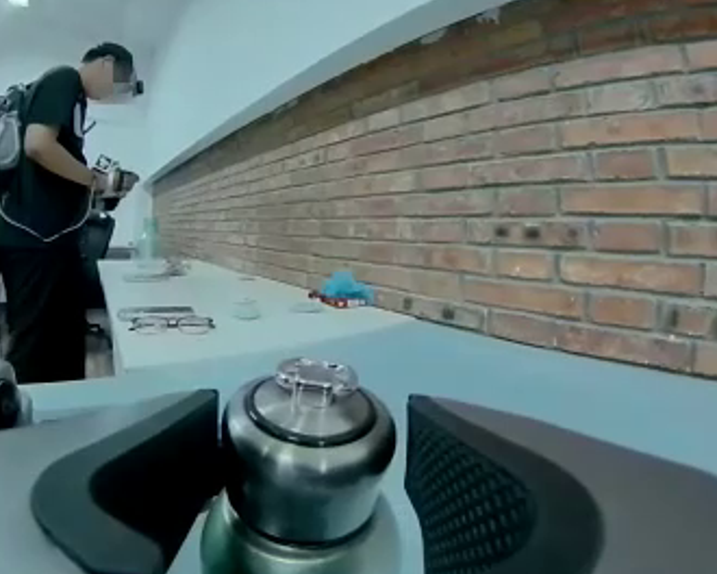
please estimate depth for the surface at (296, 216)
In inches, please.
42.1 in.
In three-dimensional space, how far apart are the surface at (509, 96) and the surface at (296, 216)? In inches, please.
29.0 in.
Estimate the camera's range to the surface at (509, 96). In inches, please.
21.5 in.
